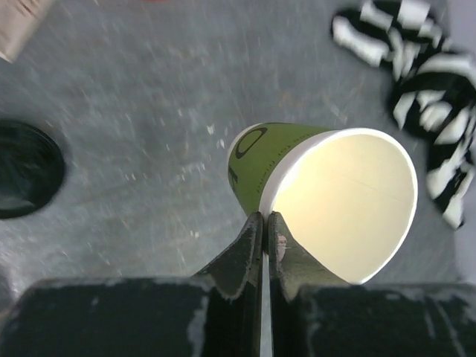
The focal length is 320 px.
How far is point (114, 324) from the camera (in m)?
0.031
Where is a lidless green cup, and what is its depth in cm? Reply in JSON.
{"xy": [329, 176], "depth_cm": 21.1}
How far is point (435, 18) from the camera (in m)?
0.587
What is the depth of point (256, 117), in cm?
47.5
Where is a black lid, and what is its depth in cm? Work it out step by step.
Position in the image: (7, 165)
Endpoints: (7, 120), (7, 218)
Size in pixels = 218 - 120 = 98 px
Actual size: about 9.3 cm
Distance from the camera = focal length * actual size / size in pixels = 320 * 9.3 / 98 = 30.4 cm
